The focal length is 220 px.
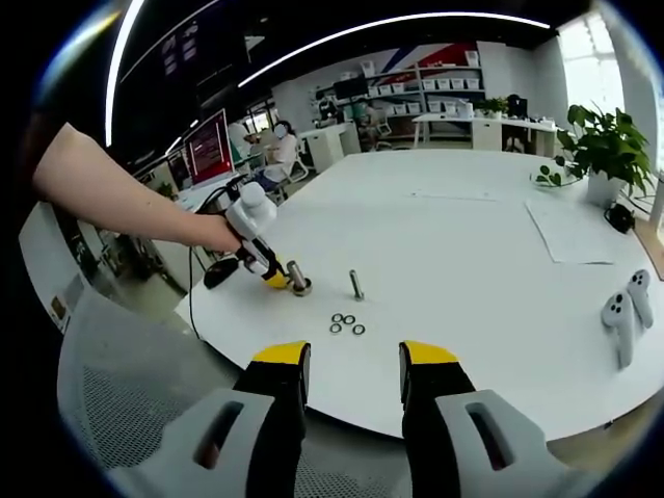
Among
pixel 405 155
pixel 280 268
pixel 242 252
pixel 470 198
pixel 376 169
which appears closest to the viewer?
pixel 242 252

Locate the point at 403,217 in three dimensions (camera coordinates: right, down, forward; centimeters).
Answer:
(17.6, -7.7, 51.9)

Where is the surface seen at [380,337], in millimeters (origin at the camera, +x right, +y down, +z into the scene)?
(68, 125, 288)

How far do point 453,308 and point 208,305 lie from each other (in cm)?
50.7

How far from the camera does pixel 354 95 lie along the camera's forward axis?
3250mm

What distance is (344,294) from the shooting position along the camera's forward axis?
14.72 inches

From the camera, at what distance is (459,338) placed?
0.243 meters

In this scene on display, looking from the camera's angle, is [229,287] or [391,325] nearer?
[391,325]

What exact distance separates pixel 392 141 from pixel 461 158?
4390mm

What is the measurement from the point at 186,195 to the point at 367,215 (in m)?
0.800

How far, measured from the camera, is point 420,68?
343.4 cm

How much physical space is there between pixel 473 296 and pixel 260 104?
7185 millimetres

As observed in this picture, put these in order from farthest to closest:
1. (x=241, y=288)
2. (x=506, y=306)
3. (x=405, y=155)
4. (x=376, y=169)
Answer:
(x=405, y=155)
(x=376, y=169)
(x=241, y=288)
(x=506, y=306)

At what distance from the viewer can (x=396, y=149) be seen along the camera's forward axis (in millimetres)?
3968

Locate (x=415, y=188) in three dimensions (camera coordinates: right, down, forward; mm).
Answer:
(260, -191, 639)

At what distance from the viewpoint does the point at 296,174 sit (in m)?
2.687

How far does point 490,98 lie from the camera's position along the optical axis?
290.4 cm

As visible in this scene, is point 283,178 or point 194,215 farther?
point 283,178

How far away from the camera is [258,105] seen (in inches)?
211.73

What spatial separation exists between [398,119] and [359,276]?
536.7cm

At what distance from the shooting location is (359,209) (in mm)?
616

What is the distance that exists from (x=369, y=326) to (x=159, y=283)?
3.232 metres

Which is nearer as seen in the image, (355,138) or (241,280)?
(241,280)
